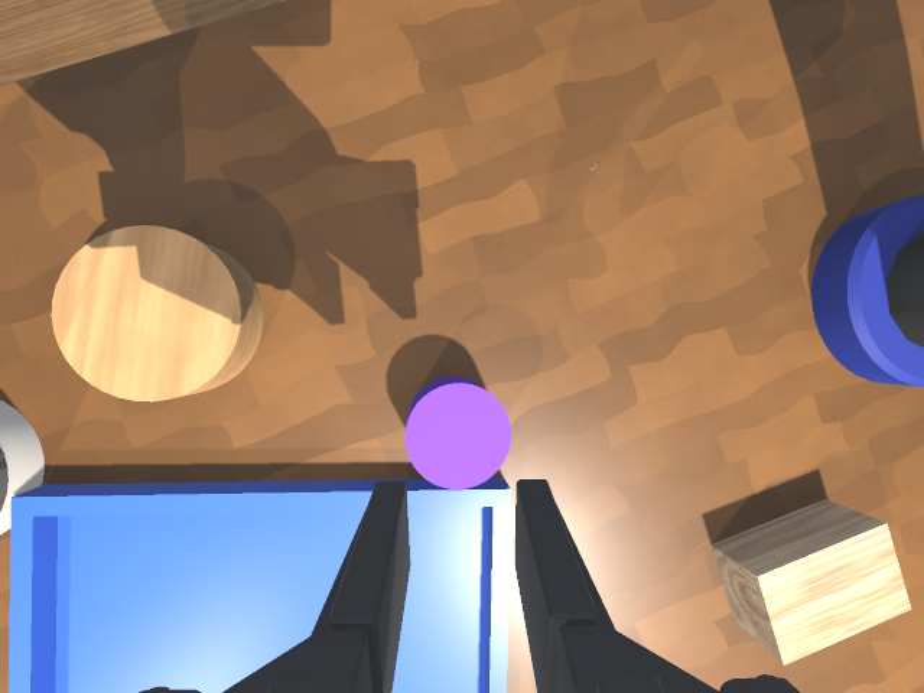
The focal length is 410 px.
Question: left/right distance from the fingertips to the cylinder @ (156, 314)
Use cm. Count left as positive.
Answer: +11.1

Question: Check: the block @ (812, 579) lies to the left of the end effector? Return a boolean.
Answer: False

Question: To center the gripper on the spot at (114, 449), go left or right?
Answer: left

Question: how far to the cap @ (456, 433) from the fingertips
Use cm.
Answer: 6.6

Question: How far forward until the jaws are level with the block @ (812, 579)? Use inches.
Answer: 2.6

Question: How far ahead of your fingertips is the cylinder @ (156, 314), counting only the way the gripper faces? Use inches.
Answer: 2.9

